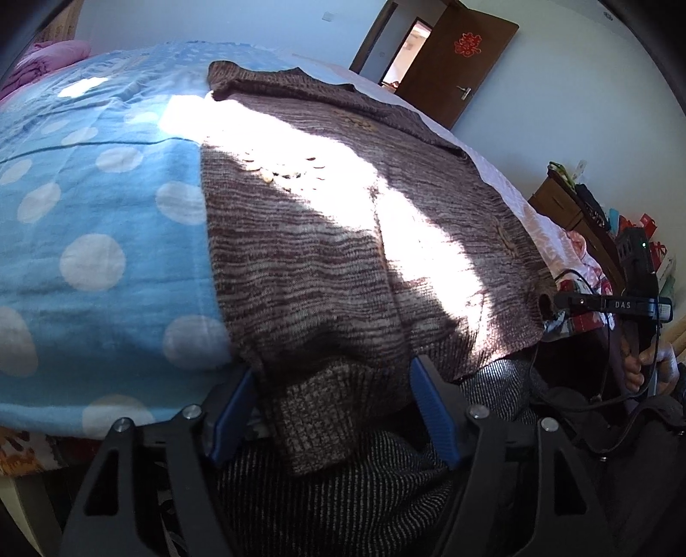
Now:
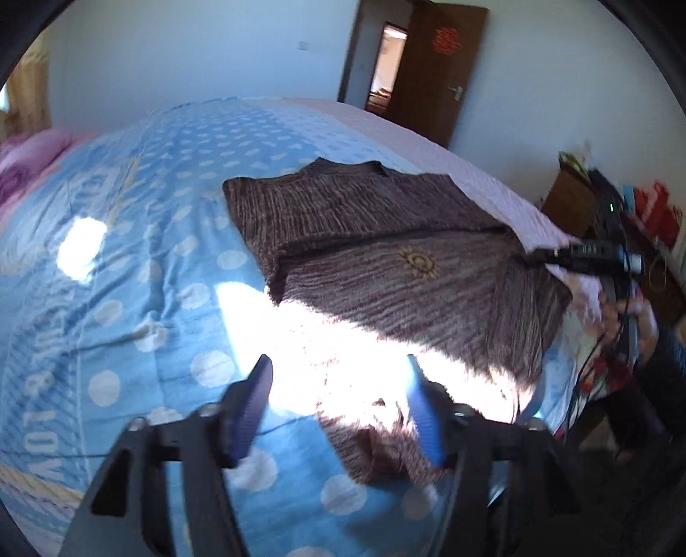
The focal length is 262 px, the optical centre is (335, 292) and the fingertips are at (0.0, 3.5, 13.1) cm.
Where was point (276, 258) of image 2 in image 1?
[228, 83]
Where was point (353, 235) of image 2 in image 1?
[299, 90]
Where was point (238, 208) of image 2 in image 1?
[215, 73]
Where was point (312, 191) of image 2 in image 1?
[281, 79]
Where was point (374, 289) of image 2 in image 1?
[301, 111]
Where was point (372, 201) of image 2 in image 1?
[331, 93]
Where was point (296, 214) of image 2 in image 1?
[259, 78]
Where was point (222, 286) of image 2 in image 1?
[178, 96]
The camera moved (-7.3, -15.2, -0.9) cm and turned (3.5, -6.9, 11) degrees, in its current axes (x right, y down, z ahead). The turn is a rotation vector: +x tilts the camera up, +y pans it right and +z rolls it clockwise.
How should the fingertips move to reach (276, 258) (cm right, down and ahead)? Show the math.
In image 1: (228, 83)
Lens distortion: too large to triangulate
Estimated depth ≈ 22.6 cm
Right of the camera = (x - centre x) · depth / focal length = (276 - 335) · 22.6 / 262 = -5.1 cm
Down from the camera = (y - centre y) · depth / focal length = (258 - 292) · 22.6 / 262 = -2.9 cm
From the fingertips = (right, down, depth) - fingertips = (-5.1, -2.9, 22.6) - (0.0, 3.5, 13.1) = (-5.1, -6.4, 9.5) cm
If I closed now, would that point be between the fingertips? no
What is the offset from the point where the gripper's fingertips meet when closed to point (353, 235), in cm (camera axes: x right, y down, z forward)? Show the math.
In image 1: (299, 90)
Lens distortion: too large to triangulate
Estimated depth ≈ 26.8 cm
Right of the camera = (x - centre x) · depth / focal length = (353 - 335) · 26.8 / 262 = 1.8 cm
Down from the camera = (y - centre y) · depth / focal length = (235 - 292) · 26.8 / 262 = -5.8 cm
From the fingertips = (right, down, depth) - fingertips = (1.8, -5.8, 26.8) - (0.0, 3.5, 13.1) = (1.8, -9.3, 13.7) cm
If I closed now, would that point be between the fingertips? no
